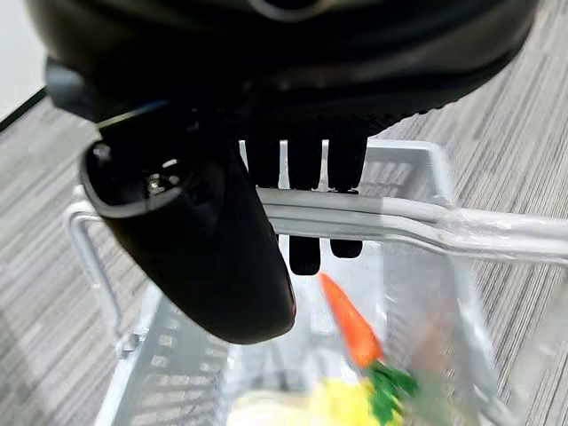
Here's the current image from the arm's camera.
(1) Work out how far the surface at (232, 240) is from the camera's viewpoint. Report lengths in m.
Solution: About 0.062 meters.
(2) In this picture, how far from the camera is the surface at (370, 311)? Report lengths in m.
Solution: Roughly 0.361 meters.
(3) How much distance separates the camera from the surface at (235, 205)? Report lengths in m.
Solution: Estimated at 0.061 meters.
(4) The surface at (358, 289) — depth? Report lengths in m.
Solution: 0.375 meters.
